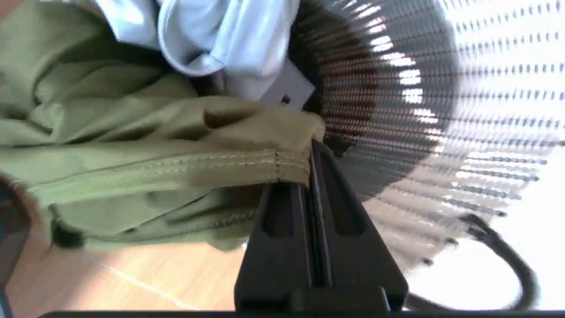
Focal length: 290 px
In camera coordinates, the point at column 335, row 66 has a depth of 609 millimeters.
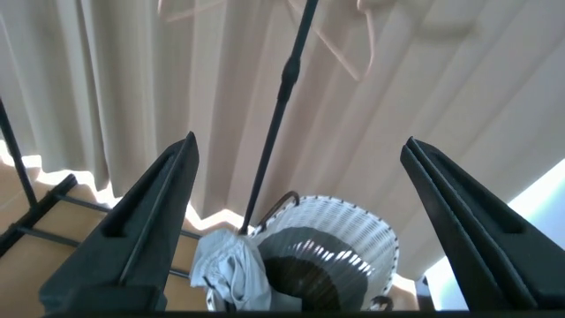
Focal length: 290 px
In camera coordinates, the point at column 46, row 76 has a depth of 850 millimeters.
